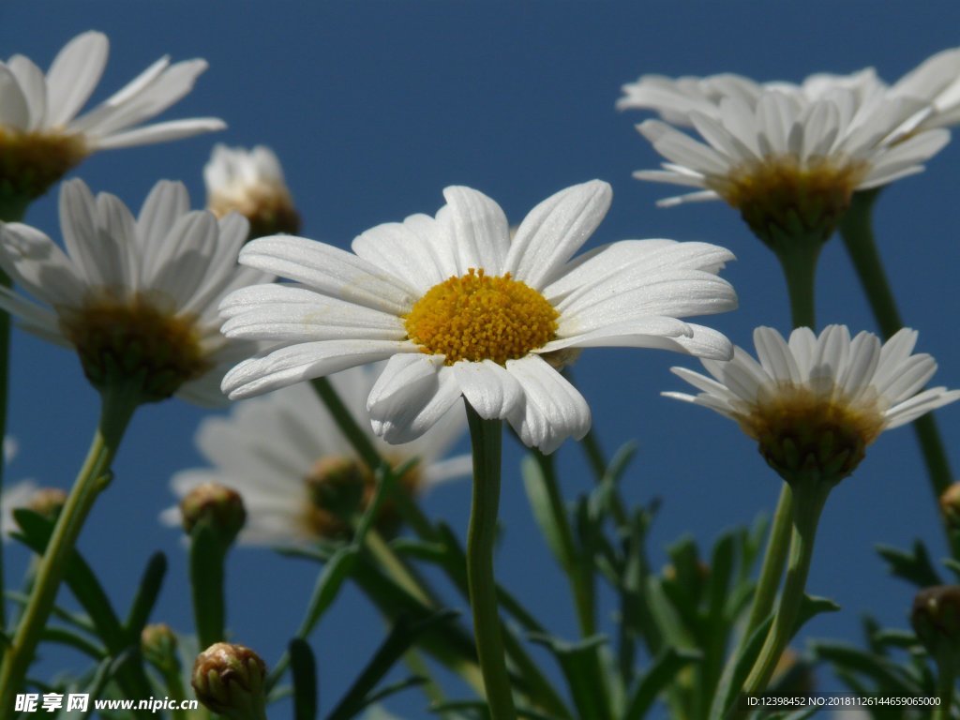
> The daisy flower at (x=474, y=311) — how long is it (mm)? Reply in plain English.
The true length of the daisy flower at (x=474, y=311), not its pixel size, is 44 mm.
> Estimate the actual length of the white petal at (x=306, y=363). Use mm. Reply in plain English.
Physically, the white petal at (x=306, y=363) is about 16 mm in length.
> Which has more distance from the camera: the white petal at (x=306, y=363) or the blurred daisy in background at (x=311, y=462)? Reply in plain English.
Out of the blurred daisy in background at (x=311, y=462) and the white petal at (x=306, y=363), the one further from the camera is the blurred daisy in background.
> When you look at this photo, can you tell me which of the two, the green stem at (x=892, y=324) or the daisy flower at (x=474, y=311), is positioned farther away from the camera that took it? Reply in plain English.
Ranking the green stem at (x=892, y=324) and the daisy flower at (x=474, y=311) by depth, the farther comes out as the green stem.
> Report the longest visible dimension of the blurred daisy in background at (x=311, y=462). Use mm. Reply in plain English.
End to end, the blurred daisy in background at (x=311, y=462) spans about 40 mm.
